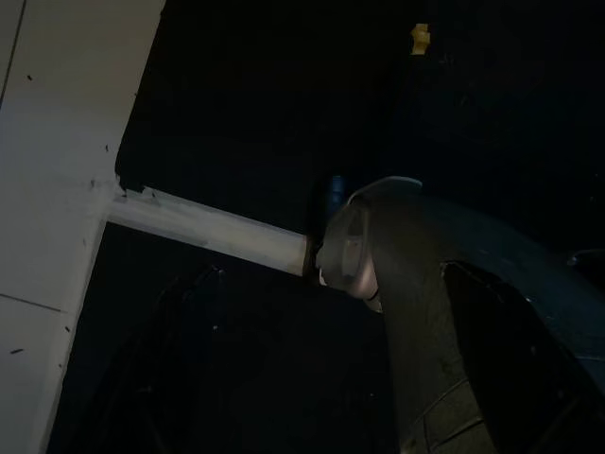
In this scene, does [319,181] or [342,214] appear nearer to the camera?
[342,214]

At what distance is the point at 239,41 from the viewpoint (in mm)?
591

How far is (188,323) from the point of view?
82 millimetres

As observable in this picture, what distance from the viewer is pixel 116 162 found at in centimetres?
59.9

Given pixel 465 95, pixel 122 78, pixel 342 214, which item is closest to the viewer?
pixel 342 214

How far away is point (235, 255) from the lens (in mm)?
644

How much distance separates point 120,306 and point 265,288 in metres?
0.243

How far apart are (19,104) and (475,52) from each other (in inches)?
28.37

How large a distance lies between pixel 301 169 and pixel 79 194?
0.352m

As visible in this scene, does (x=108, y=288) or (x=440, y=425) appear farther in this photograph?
(x=108, y=288)

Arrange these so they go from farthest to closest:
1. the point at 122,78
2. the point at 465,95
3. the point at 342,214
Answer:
the point at 465,95 → the point at 122,78 → the point at 342,214

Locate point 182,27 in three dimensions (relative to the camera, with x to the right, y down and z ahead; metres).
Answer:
(-0.195, -0.300, 0.580)

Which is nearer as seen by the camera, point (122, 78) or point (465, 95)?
point (122, 78)

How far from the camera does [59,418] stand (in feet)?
2.171

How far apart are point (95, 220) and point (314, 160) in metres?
0.364

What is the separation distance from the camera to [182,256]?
0.634m

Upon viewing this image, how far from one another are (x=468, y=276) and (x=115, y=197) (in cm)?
62.1

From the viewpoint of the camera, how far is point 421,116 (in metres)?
0.647

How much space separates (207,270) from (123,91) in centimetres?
59.6

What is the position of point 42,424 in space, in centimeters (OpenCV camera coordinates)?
(-46.7, 34.2, 66.0)

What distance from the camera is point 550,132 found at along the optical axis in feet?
2.256

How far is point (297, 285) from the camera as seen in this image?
26.24 inches

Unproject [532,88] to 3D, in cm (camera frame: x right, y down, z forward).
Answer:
(38.0, -23.7, 66.5)
